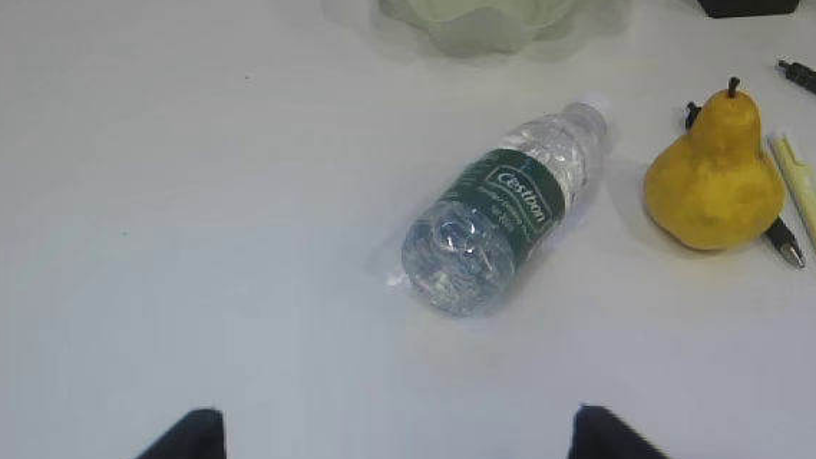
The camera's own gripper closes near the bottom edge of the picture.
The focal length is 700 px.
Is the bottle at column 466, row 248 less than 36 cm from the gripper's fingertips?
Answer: yes
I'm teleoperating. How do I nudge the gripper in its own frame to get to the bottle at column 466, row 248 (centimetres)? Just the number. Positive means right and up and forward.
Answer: 3.9, -4.6, 24.2
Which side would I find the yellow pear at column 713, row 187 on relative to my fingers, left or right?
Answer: right
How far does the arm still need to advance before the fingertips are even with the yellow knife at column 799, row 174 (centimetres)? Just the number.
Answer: 34.7
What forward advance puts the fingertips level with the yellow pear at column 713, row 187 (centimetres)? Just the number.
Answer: 27.9
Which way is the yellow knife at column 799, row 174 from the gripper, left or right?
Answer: right
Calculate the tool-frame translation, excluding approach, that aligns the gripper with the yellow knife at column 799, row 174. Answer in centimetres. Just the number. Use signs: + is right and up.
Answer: 26.1, -3.2
